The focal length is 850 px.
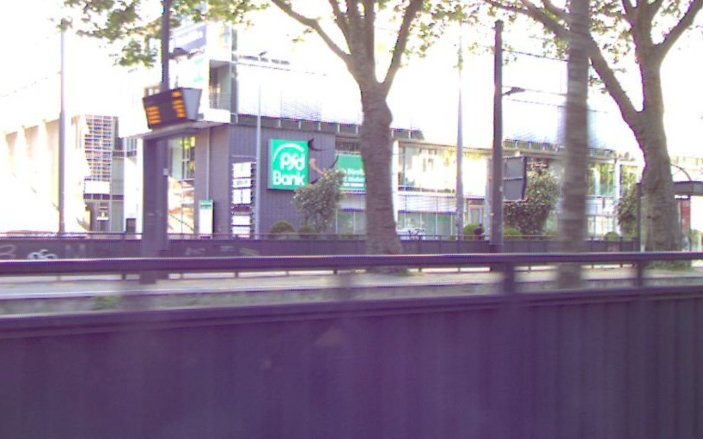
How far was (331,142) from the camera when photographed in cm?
4899

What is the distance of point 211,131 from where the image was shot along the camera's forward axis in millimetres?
45499

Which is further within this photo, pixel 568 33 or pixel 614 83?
pixel 614 83

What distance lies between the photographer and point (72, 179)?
64.1 m

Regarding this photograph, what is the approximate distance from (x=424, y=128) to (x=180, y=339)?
149 ft

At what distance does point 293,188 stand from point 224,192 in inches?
252

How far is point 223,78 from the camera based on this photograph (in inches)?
1795

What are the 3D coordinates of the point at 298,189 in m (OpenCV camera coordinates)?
(-2.54, -1.36, 39.53)

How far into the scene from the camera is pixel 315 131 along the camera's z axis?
48358mm

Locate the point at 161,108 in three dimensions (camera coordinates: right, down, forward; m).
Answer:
(-3.42, -1.91, 14.79)

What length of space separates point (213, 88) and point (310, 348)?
4043 cm

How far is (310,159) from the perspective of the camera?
1574 inches

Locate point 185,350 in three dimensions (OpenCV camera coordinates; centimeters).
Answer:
(-177, 134, 883)

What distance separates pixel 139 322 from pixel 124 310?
1491mm

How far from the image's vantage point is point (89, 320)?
10.3 metres

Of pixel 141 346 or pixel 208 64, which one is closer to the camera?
pixel 141 346

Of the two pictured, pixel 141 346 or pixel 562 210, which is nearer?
pixel 562 210

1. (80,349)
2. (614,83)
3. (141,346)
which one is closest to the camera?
(80,349)

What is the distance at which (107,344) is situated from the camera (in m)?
8.52

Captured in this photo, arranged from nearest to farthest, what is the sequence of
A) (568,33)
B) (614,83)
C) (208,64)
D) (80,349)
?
(568,33) → (80,349) → (614,83) → (208,64)

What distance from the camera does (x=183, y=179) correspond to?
159ft

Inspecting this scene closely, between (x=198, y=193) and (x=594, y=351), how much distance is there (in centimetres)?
4404

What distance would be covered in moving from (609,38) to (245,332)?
2393 cm
